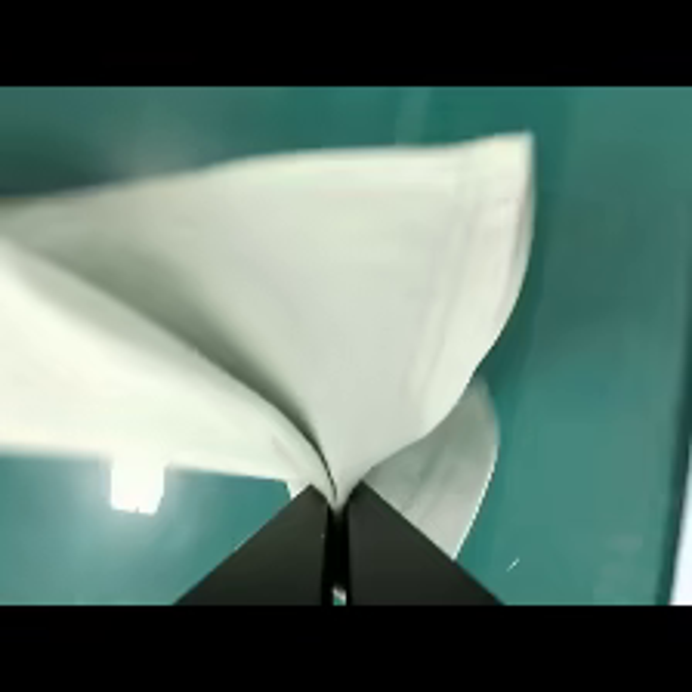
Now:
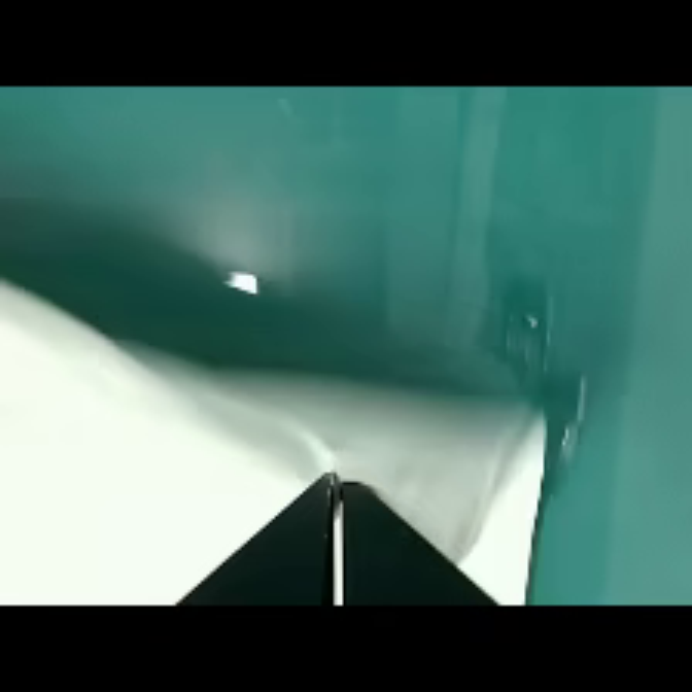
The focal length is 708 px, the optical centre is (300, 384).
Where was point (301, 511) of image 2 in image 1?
on the gripper
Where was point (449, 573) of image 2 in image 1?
on the gripper
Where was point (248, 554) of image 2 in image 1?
on the gripper
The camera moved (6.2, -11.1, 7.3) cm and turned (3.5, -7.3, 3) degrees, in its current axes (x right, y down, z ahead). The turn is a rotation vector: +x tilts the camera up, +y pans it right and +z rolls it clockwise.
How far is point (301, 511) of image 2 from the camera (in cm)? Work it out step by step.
In image 1: it moves with the camera, so can't triangulate
Estimated depth ≈ 14.2 cm
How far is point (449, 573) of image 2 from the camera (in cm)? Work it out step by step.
In image 1: it moves with the camera, so can't triangulate
Estimated depth ≈ 11.3 cm
